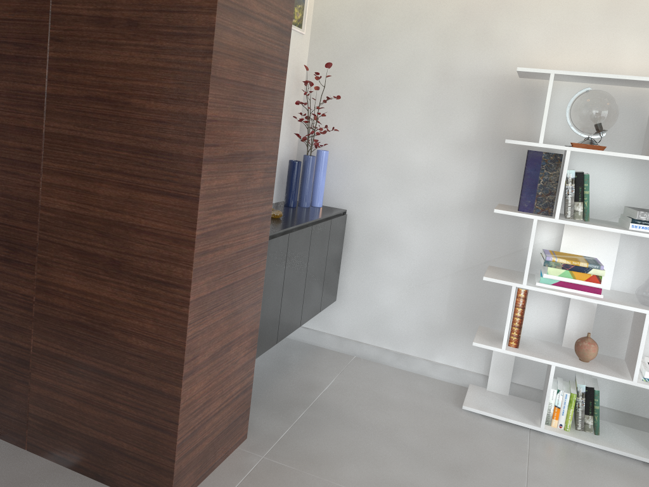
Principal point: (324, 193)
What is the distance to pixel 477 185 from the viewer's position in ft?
10.5

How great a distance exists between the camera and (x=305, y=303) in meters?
3.03

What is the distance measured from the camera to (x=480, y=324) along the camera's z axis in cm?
324

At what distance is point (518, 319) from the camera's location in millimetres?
2928

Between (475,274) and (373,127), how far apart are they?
105 centimetres

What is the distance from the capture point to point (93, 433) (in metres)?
2.10

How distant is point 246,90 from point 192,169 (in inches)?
14.6

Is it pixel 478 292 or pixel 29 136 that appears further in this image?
pixel 478 292

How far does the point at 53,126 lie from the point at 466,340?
246cm

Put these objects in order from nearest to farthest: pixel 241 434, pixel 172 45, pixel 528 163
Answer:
pixel 172 45 < pixel 241 434 < pixel 528 163

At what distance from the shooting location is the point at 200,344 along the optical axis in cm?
201

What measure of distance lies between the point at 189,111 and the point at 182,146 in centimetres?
12

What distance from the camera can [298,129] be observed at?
3.56m

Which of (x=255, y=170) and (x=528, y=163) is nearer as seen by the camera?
(x=255, y=170)

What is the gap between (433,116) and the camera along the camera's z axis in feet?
10.7

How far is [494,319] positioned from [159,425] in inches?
78.3

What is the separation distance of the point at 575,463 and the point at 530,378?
1.89 ft

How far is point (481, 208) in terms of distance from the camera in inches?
126

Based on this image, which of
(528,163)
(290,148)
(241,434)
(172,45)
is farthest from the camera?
(290,148)

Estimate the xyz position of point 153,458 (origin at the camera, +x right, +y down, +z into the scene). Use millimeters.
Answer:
(-615, 948, 2007)

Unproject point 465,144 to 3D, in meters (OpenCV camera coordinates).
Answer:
(0.81, -0.28, 3.20)

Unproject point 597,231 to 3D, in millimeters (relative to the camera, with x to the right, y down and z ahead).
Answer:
(1437, 201, 2949)
